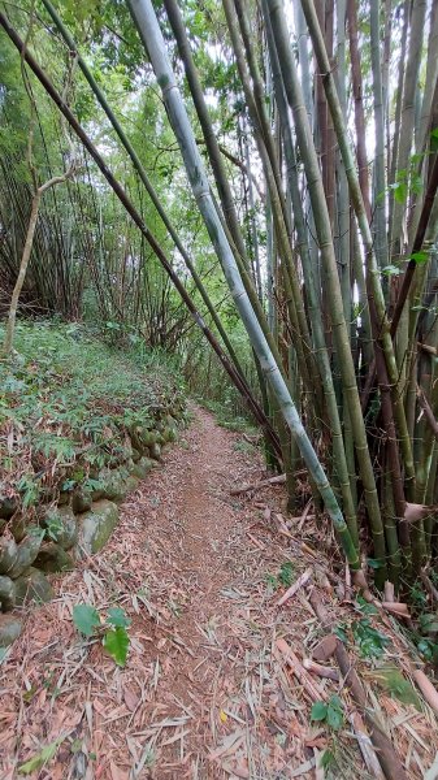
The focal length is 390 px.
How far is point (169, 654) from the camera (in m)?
1.892
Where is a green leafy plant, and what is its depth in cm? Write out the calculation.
Position in the image: (104, 629)
Opposite edges: (76, 605), (128, 649)
Apparent span = sqrt((128 - 76)^2 + (649 - 605)^2) = 68 px
Real span ≈ 31.3 cm
Distance from the camera = focal length * real span / apparent span = 390 * 31.3 / 68 = 179.5 cm
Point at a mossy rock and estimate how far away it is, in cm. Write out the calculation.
Position in the image: (96, 527)
Opposite edges: (79, 557), (109, 501)
Apparent span = sqrt((109 - 79)^2 + (557 - 501)^2) = 64 px
Real span ≈ 37.1 cm
Distance from the camera = focal length * real span / apparent span = 390 * 37.1 / 64 = 226.1 cm
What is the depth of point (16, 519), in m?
1.849
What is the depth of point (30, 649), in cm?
171.1
